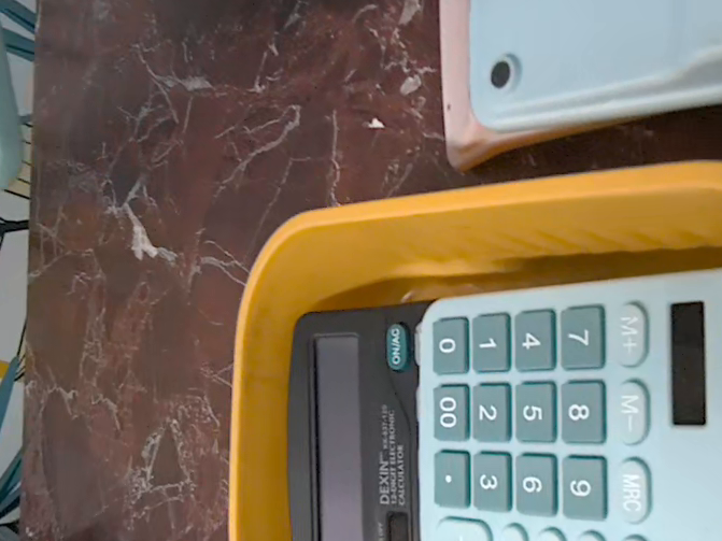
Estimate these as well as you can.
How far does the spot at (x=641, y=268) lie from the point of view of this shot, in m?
around 0.226 m
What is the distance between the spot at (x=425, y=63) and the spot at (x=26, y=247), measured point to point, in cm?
around 57.5 cm
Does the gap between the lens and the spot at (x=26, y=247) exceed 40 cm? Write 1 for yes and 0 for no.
1
